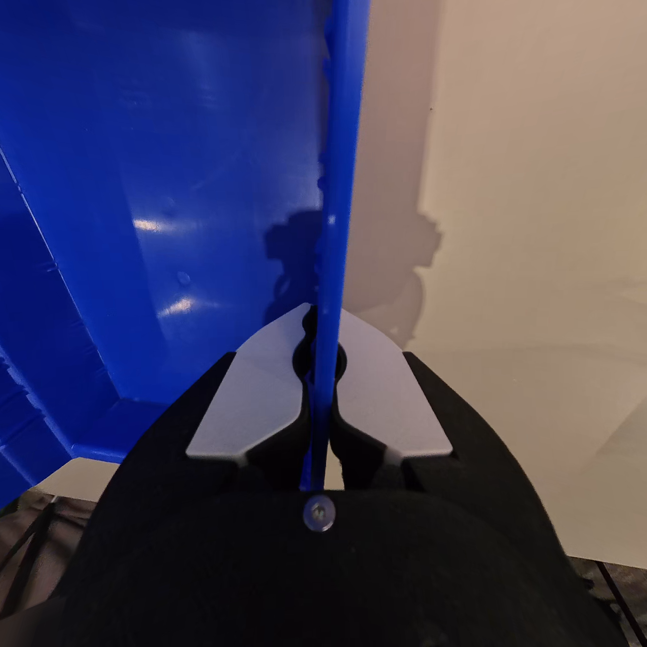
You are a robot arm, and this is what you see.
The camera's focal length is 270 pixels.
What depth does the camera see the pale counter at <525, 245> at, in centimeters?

about 14 cm

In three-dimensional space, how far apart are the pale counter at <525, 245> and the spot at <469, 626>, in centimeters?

about 16 cm

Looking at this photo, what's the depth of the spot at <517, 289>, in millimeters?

about 154 mm

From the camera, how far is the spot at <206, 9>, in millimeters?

about 111 mm

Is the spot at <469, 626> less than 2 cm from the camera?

no

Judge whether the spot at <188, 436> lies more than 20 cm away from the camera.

no

